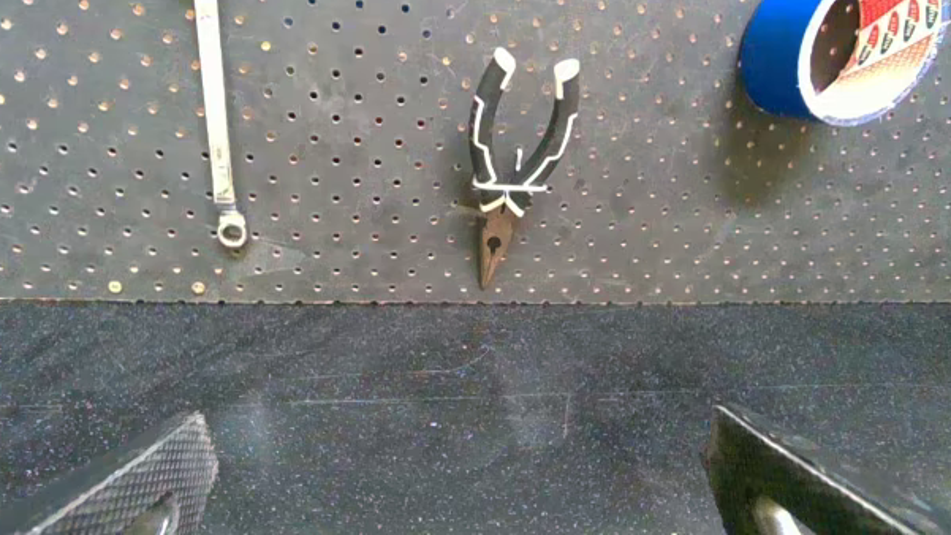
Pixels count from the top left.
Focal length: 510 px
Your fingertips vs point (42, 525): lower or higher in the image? In the image, the fingertips appear higher than point (42, 525).
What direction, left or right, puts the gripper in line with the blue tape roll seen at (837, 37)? Hmm, right.
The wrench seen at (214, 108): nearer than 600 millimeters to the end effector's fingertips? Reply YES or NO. YES
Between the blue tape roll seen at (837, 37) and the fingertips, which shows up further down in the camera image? In the camera image, the fingertips appear further down.
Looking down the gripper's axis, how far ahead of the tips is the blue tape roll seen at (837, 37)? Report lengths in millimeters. 302 millimeters more.
